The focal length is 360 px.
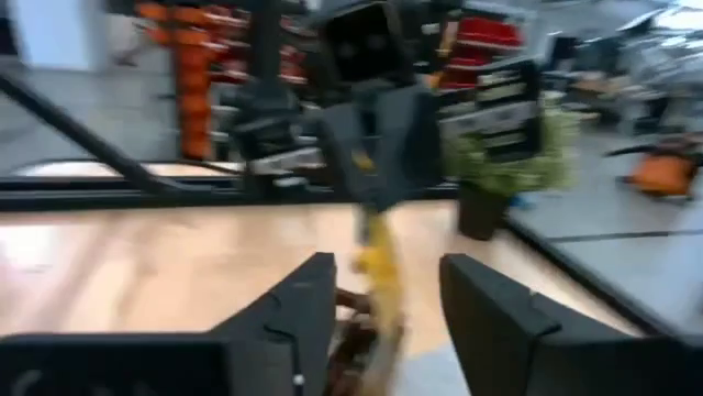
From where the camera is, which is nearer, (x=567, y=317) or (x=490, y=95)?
(x=567, y=317)

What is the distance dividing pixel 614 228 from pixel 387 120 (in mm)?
3017

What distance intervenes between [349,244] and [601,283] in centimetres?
29.9

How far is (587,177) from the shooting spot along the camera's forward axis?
11.621 feet

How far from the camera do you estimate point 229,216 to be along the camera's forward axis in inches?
19.67

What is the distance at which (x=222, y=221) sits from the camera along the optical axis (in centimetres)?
48.5

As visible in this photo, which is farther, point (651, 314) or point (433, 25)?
point (651, 314)

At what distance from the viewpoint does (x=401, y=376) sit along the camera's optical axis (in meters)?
0.286

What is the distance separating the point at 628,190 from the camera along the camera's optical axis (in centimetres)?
329.3

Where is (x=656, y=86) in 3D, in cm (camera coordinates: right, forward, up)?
(348.9, 404.8, 131.6)

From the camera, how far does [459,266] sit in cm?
9.1

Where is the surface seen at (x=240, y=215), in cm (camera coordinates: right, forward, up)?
(-16.2, 50.6, -2.0)

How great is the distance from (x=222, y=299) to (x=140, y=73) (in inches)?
194.96

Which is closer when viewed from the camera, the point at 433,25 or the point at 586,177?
the point at 433,25

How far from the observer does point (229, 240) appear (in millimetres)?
444

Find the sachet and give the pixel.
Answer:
[378,259]

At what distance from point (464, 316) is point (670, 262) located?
2849 mm

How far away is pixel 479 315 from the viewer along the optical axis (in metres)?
0.079
